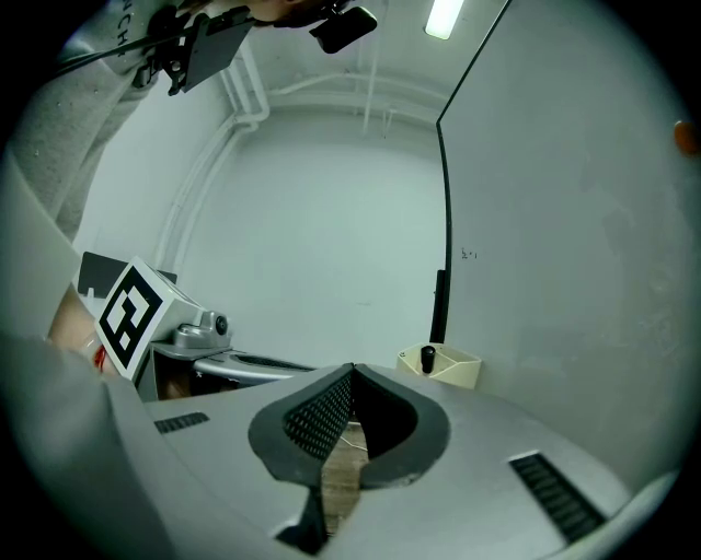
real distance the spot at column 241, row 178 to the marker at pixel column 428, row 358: 2.35 meters.
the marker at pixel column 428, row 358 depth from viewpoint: 0.20 meters.
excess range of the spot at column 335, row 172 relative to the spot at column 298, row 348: 0.23 meters.
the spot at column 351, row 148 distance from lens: 1.67 meters.
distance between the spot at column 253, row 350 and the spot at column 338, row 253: 1.23 meters.
